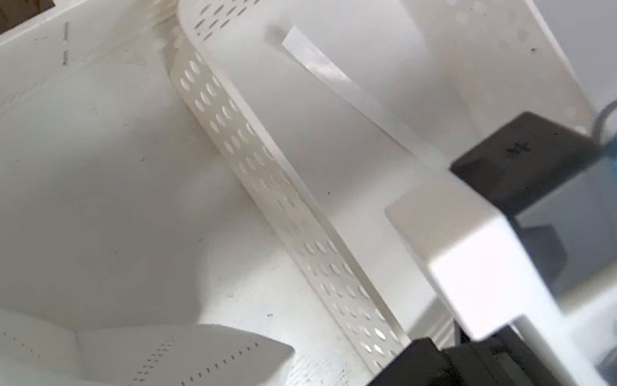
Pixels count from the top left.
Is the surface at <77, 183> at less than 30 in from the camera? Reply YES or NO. YES.
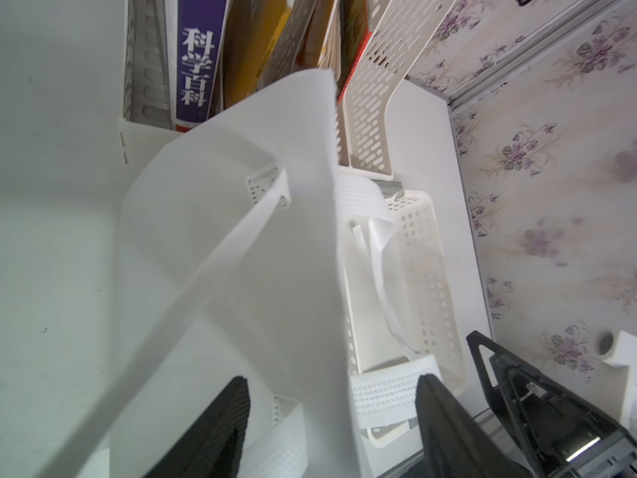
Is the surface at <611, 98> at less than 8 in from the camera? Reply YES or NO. NO.
